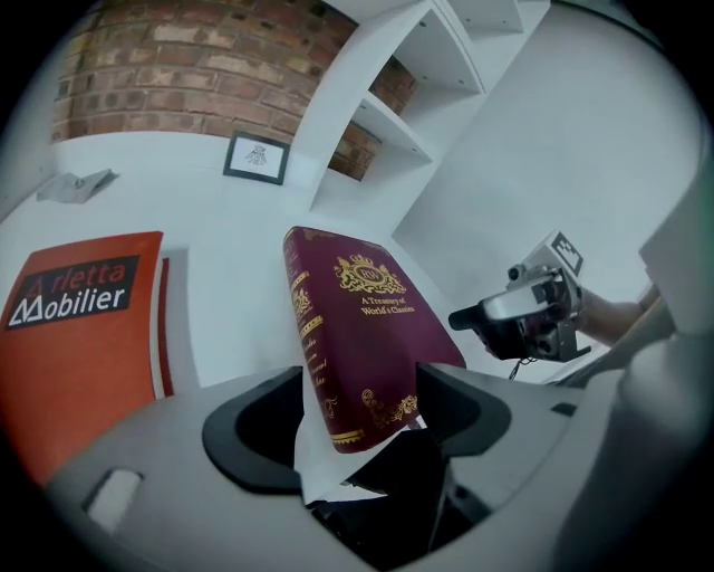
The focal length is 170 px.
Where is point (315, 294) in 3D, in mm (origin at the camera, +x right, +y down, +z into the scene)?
(-37, 7, 136)

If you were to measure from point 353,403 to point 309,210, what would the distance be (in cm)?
36.2

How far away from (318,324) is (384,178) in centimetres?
52.2

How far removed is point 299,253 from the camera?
16.7 centimetres

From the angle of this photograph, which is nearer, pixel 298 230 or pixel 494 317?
pixel 494 317

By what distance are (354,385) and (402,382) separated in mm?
43

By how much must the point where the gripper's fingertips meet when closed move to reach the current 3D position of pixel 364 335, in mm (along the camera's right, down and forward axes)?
(-5, -14, 19)

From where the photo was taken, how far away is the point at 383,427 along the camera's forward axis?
3.61 inches

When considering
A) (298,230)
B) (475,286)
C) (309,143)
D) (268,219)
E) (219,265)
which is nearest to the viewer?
(219,265)

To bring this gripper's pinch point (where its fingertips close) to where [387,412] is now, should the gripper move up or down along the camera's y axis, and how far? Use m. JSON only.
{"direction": "down", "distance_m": 0.027}

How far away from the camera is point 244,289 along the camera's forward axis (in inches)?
5.85

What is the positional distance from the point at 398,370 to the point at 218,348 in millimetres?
142

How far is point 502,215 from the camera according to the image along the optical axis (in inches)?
20.10

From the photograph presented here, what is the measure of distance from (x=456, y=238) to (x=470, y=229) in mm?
67

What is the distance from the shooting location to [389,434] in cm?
9.9

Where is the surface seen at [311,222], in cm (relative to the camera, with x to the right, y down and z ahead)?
(-9.4, -12.2, 31.1)

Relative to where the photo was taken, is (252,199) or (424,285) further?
(424,285)

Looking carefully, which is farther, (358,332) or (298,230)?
(298,230)

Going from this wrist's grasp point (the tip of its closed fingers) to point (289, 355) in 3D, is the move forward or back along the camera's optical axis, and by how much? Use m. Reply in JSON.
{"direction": "forward", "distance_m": 0.020}

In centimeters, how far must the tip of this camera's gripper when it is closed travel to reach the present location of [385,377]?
1.5

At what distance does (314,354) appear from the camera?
0.11m

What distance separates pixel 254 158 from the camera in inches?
12.34

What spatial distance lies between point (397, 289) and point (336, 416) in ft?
0.49

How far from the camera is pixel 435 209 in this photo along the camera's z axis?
0.70 metres

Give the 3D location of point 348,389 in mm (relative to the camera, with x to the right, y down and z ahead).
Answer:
(-7, 63, 94)

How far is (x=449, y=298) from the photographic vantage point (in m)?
0.70

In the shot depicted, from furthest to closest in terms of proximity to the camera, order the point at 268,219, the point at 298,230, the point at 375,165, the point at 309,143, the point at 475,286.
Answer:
the point at 475,286 > the point at 375,165 > the point at 309,143 > the point at 268,219 > the point at 298,230
